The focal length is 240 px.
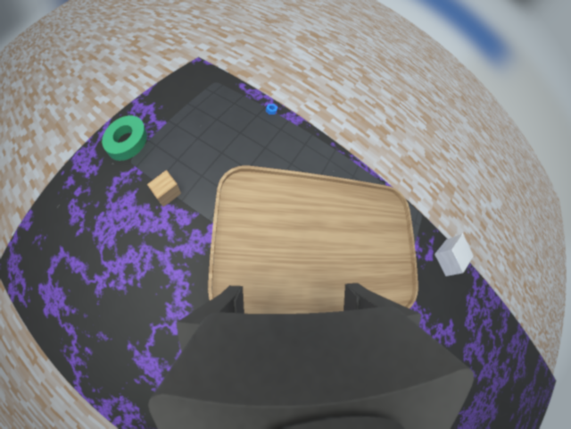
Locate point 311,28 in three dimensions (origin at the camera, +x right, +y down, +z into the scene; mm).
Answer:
(234, -1653, 1636)

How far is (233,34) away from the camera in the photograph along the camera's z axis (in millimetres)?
1374

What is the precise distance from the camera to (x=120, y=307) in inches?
8.64

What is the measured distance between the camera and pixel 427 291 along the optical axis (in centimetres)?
32.1

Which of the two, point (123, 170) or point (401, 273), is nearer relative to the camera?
point (123, 170)

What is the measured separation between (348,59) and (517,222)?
7.375 feet

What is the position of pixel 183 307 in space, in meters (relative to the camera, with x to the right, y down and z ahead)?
(-0.118, 0.107, 0.240)

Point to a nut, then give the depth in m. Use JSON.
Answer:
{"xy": [270, 107], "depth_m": 0.356}

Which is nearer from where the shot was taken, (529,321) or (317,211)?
(317,211)

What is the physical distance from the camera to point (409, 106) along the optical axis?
5.042 ft

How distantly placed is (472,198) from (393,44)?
187.5 centimetres

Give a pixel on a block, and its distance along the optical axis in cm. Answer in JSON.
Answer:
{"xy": [164, 188], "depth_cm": 24.8}

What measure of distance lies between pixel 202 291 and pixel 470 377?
26.3 centimetres

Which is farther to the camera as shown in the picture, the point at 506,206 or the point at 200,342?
the point at 506,206

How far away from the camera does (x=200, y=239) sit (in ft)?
0.89

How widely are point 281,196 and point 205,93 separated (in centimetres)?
22.0

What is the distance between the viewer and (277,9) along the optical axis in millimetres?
1665

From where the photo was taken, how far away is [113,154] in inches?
10.09

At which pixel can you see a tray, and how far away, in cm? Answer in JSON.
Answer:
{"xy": [309, 240], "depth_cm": 29.8}

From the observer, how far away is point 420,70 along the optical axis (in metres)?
1.89
